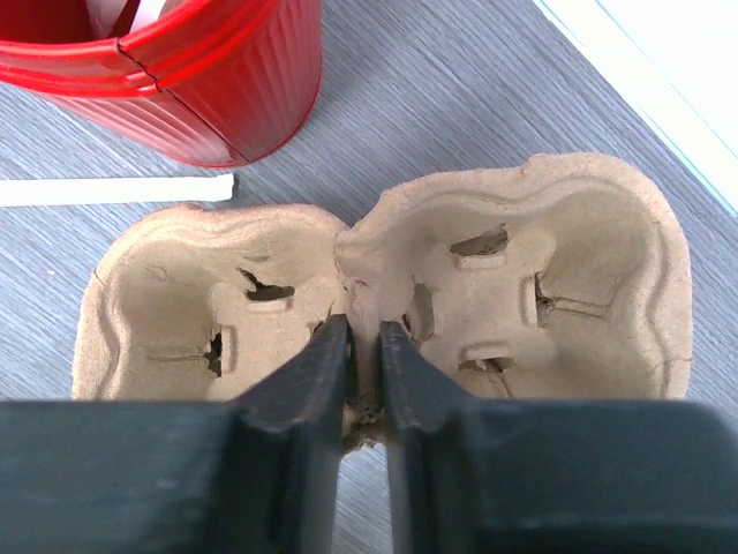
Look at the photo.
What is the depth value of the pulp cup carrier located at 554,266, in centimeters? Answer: That's 16.8 cm.
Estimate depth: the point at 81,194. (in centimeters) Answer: About 22.0 cm.
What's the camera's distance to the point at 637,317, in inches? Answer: 5.7 in.
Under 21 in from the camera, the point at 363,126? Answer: yes
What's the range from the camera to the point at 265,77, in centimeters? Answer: Depth: 12.7 cm.
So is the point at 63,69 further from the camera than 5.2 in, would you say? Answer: no
